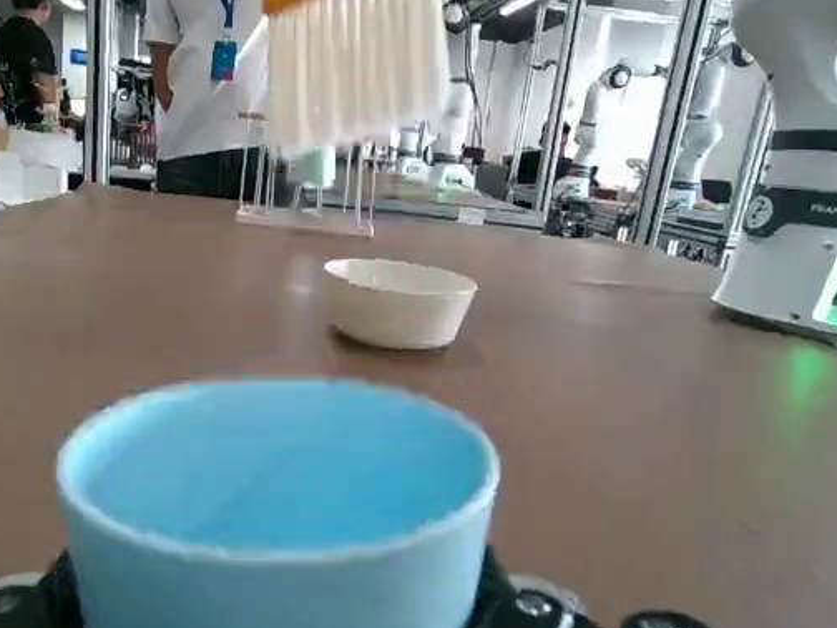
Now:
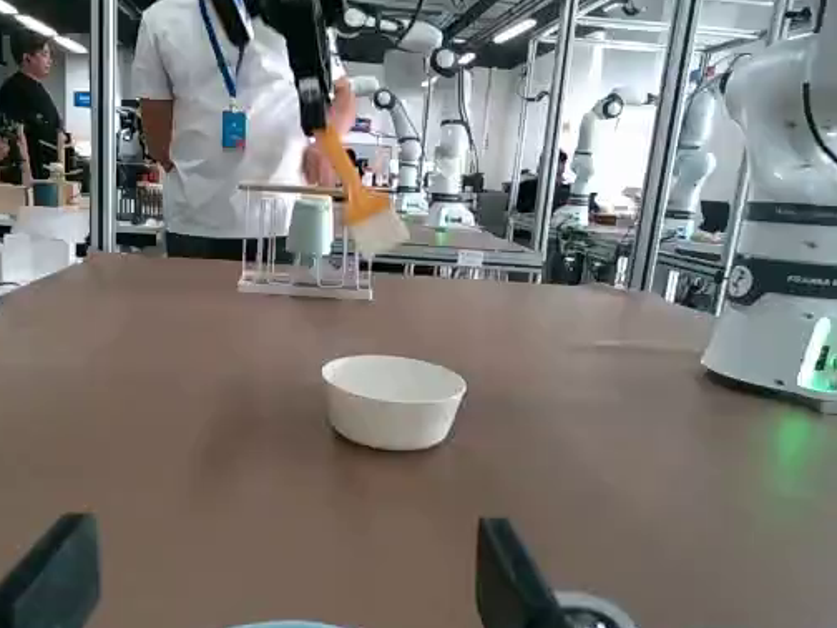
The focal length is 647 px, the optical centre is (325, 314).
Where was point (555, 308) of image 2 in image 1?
[558, 253]
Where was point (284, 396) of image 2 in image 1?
[282, 301]
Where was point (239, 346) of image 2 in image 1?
[235, 262]
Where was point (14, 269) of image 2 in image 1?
[2, 190]
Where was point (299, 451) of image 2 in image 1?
[297, 344]
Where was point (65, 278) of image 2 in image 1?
[57, 202]
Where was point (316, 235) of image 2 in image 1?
[316, 169]
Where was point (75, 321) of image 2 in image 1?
[64, 235]
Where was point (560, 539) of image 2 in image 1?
[576, 427]
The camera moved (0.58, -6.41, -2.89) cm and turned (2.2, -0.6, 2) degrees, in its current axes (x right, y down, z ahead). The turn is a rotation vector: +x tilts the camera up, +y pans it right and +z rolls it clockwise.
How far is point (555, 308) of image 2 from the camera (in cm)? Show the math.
Match in image 1: (558, 253)
Lens distortion: small
Without the rotation = (558, 253) rotated by (-2.2, 0.6, -2) degrees = (563, 270)
Disparity in y = 270 - 308 = -38 px
Pixels from centre = 270 - 314 = -44 px
Depth = (focal length * move down - pixels from centre * move ahead) / disparity = (647 * (-6.41) - (-44) * (-2.89)) / (-38) = (-4147.27 - 127.16) / (-38) = -4274.43 / (-38) = 112.5 cm
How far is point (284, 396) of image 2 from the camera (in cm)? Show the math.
Match in image 1: (282, 301)
Lens distortion: small
Without the rotation = (282, 301) rotated by (-2.2, 0.6, -2) degrees = (289, 327)
Disparity in y = 327 - 396 = -69 px
Pixels from centre = 327 - 314 = 13 px
Depth = (focal length * move down - pixels from centre * move ahead) / disparity = (647 * (-6.41) - 13 * (-2.89)) / (-69) = (-4147.27 - (-37.57)) / (-69) = -4109.7 / (-69) = 59.6 cm
